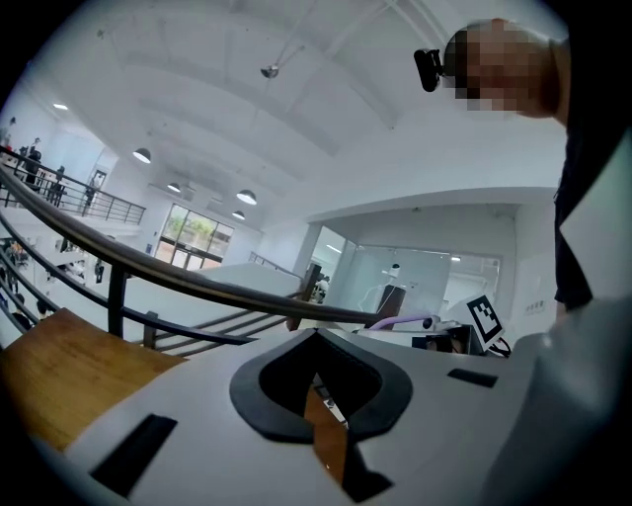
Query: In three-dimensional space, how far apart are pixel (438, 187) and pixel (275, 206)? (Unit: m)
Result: 5.697 m
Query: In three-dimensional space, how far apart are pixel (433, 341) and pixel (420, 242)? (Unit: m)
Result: 3.389 m
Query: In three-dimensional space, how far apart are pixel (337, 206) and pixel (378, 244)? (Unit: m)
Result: 2.046 m
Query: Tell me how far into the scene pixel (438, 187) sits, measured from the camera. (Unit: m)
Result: 1.055 m
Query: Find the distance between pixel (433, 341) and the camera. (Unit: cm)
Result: 11.8 cm
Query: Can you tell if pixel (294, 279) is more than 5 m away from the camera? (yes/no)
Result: No
